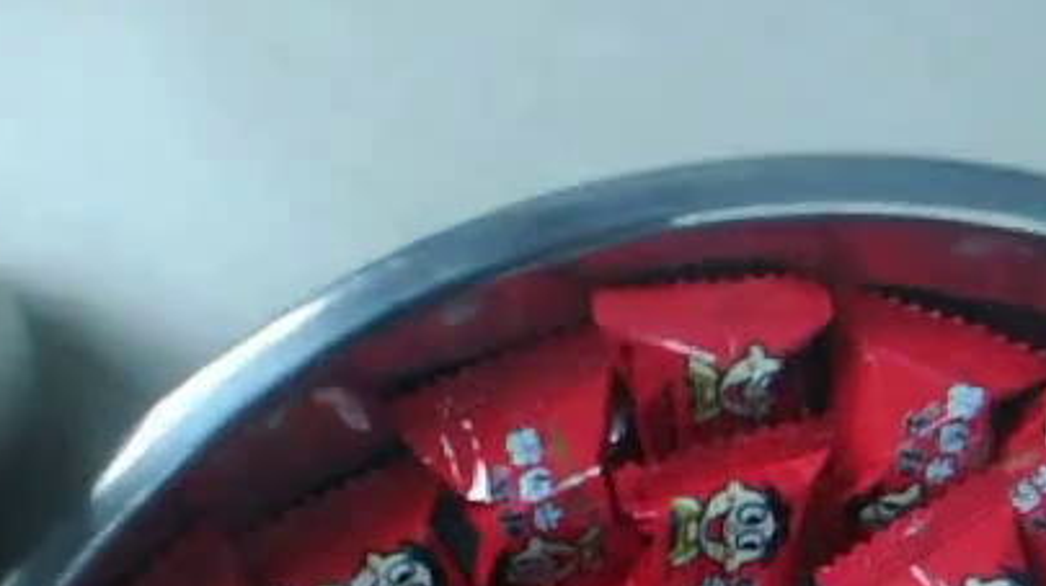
(1) Which side of the image is free of the bowl located at <1042, 254>, left or right?
Solution: left
(2) Would the centre of the photo get closer to the red candy located at <714, 349> if the red candy located at <714, 349> were nudged slightly leftward?
Solution: yes
